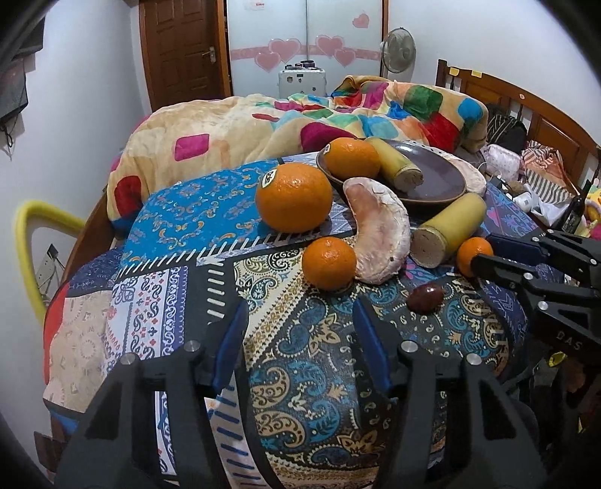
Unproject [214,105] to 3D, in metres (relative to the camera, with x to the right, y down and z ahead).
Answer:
(-0.337, -0.529, 0.737)

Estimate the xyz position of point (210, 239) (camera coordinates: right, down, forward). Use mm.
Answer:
(-84, -3, 203)

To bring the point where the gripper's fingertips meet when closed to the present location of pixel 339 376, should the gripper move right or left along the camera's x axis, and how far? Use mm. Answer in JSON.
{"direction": "right", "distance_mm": 21}

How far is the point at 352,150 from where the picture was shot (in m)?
0.218

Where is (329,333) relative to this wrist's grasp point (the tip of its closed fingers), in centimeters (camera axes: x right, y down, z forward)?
(1.8, 2.0, 0.1)

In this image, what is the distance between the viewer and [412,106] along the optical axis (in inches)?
25.78

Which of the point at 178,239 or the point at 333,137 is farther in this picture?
the point at 333,137

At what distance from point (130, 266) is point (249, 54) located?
205.3 cm

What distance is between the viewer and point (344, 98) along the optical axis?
983 mm

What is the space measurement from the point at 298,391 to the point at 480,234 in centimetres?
22.6

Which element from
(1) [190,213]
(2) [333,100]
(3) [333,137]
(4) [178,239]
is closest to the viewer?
(4) [178,239]

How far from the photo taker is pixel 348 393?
0.333 ft

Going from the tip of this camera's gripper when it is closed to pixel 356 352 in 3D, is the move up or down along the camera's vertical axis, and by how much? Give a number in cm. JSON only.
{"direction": "down", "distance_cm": 2.9}

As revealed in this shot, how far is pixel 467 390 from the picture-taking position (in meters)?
0.046

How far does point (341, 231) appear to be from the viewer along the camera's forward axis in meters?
0.203

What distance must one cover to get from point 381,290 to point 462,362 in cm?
9.4

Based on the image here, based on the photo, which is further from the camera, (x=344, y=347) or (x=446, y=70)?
(x=446, y=70)

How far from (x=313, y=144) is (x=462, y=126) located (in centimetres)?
49.9

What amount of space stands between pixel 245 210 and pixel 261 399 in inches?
7.11

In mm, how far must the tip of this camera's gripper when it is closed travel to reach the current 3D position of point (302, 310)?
18

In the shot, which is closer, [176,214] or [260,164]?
[176,214]

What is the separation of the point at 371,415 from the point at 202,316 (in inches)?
4.82

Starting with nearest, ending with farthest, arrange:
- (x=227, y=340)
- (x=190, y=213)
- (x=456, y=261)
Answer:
(x=227, y=340) → (x=456, y=261) → (x=190, y=213)

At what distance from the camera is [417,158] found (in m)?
0.299

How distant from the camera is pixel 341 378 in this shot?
0.357 ft

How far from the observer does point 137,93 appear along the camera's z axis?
1.612 meters

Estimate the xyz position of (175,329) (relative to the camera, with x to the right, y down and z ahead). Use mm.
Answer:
(-87, 60, 134)
